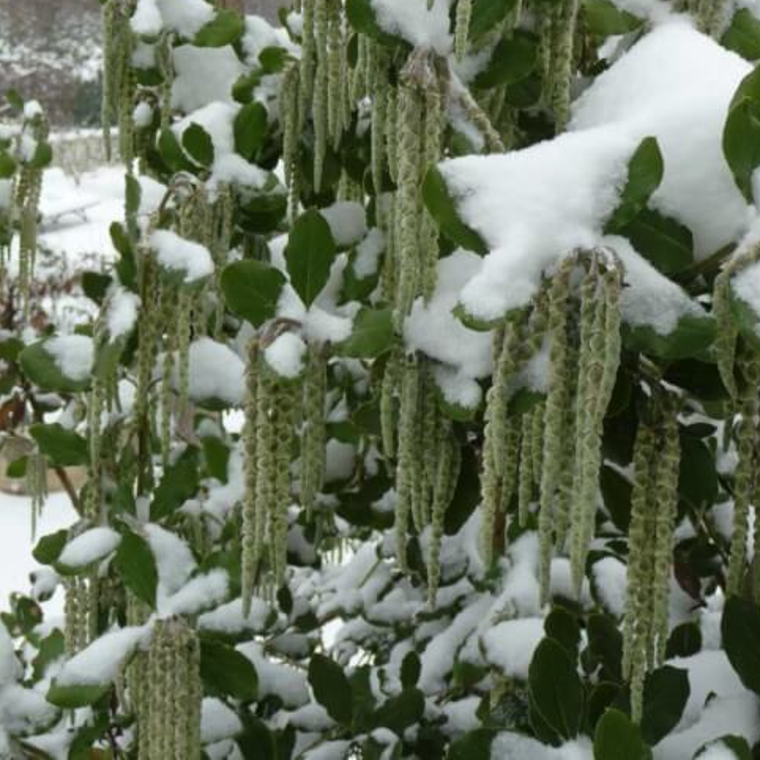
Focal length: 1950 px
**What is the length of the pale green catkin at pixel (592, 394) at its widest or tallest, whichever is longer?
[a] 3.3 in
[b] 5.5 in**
b

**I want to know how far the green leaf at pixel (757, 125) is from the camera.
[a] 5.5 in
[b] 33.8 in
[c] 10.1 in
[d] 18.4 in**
b

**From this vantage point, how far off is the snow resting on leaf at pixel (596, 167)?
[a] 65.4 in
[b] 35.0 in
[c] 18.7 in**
b

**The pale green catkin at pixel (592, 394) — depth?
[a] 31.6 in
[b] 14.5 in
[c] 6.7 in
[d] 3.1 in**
a

